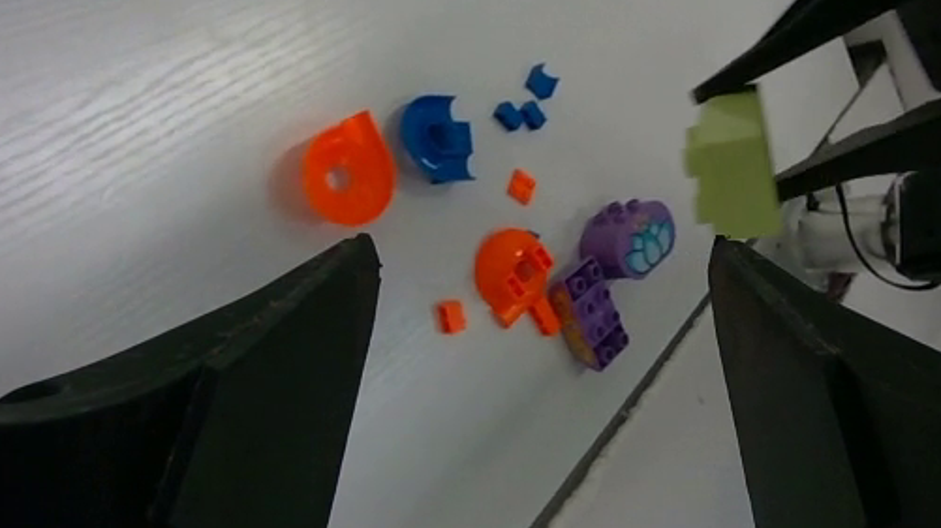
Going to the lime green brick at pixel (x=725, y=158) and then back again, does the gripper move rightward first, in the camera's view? Yes.
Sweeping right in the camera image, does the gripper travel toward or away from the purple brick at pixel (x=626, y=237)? Toward.
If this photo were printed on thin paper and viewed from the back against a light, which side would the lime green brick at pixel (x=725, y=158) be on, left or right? Left.
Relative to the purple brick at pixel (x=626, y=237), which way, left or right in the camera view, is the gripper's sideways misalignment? Left.
